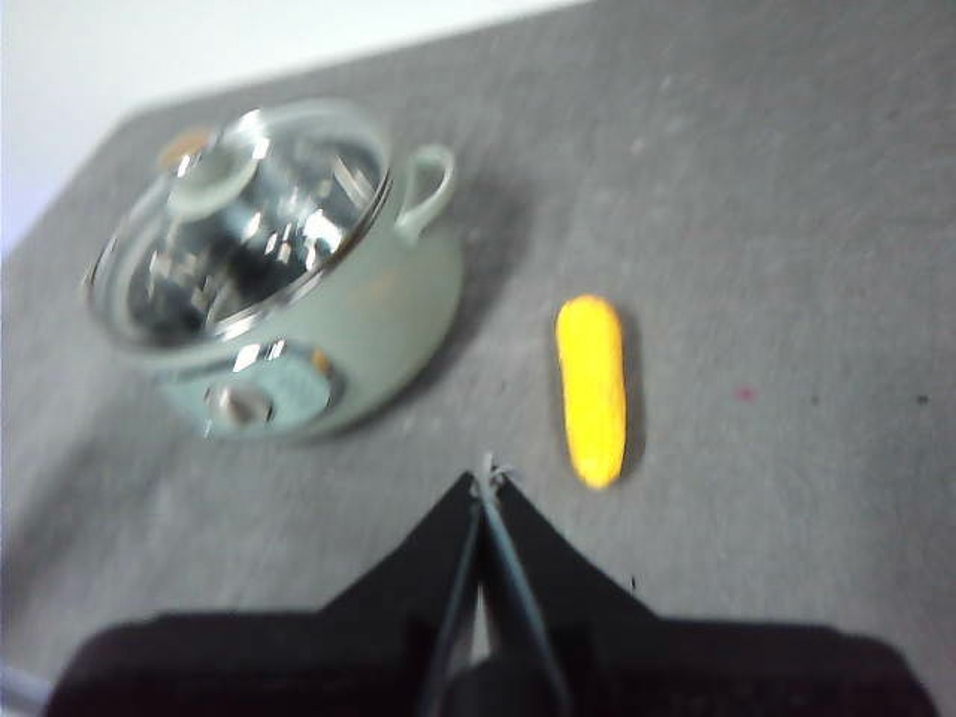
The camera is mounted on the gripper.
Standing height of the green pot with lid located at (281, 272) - 18.0 cm
